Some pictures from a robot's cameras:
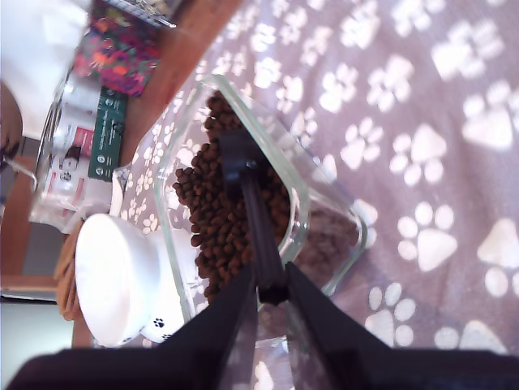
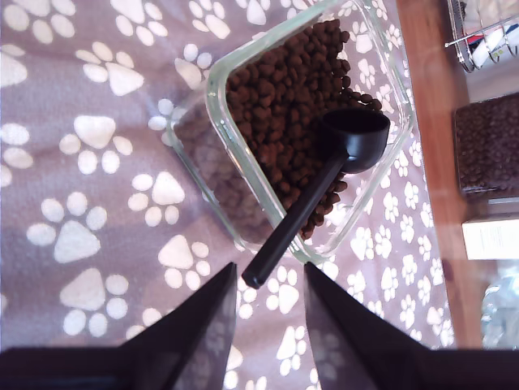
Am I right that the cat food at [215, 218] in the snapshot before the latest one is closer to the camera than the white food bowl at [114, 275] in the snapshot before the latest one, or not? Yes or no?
Yes
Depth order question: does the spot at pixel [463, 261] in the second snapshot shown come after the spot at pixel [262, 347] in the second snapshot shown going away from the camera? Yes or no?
Yes
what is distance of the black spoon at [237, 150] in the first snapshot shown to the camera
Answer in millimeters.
Around 228 millimetres
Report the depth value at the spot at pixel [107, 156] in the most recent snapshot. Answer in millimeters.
Around 185 millimetres
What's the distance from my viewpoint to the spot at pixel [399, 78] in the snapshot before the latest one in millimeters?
Around 214 millimetres
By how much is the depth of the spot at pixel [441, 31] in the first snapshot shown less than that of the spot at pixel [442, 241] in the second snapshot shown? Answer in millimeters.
279 millimetres
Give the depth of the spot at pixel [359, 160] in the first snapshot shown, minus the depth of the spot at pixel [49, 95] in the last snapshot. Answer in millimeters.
55 millimetres
